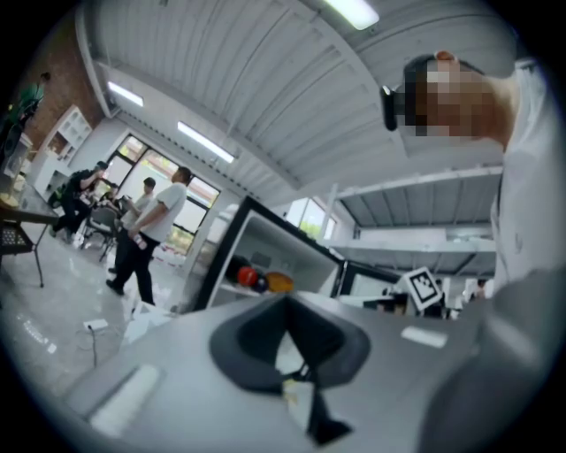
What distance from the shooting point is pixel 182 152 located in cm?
285.5

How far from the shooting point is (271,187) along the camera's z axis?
329.2 cm

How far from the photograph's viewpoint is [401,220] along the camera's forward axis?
99.4 centimetres

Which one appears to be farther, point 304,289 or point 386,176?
point 386,176

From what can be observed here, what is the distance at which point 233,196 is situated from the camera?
377.4 cm

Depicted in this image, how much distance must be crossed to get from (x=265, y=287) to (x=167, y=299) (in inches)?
103.87

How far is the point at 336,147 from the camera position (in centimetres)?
166.4

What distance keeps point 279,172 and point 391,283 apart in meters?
2.44

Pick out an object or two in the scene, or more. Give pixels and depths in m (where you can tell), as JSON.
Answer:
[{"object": "orange fruit", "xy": [279, 281], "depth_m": 0.369}, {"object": "open fridge", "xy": [276, 241]}]

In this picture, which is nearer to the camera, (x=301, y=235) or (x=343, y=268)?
(x=301, y=235)

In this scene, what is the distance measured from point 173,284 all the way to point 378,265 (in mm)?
3319

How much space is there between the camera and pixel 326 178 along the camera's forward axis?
7.106ft

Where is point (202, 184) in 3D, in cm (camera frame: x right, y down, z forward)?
(-230.9, -119.0, 337.1)

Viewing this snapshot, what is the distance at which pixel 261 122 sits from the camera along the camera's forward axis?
168.6 centimetres

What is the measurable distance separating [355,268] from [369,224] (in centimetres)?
108.2

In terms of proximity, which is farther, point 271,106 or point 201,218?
point 201,218

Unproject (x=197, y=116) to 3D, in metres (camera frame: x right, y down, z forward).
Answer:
(-1.385, -1.763, 1.552)

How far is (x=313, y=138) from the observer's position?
1.67 meters
